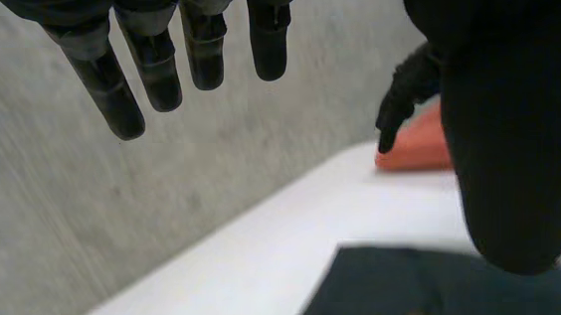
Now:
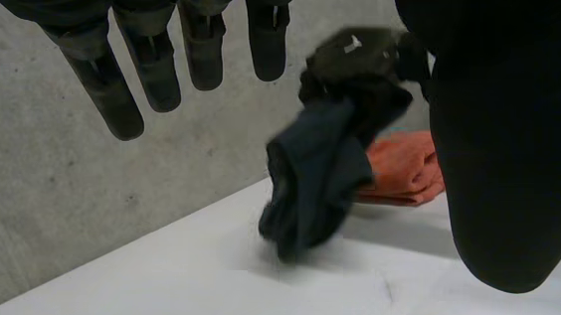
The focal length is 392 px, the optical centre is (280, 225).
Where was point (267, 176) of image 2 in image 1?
[324, 158]
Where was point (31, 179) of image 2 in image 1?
[97, 192]
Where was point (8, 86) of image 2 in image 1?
[65, 105]
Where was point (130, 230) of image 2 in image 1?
[196, 231]
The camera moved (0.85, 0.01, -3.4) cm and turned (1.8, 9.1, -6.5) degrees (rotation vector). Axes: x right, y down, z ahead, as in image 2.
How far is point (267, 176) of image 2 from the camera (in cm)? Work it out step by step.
Same point in image 1: (324, 158)
Lens distortion: small
With the camera's turn undone = (324, 158) rotated by (-1.8, -9.1, 6.5) degrees = (268, 173)
Parallax in y = 173 - 176 = -3 px, too small to triangulate
Estimated depth: about 96.4 cm
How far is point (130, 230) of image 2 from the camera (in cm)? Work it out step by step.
Same point in image 1: (196, 231)
Lens distortion: small
With the camera's turn undone = (196, 231) rotated by (-1.8, -9.1, 6.5) degrees = (127, 230)
Parallax in x = 127 - 130 = -3 px, too small to triangulate
Estimated depth: about 73.1 cm
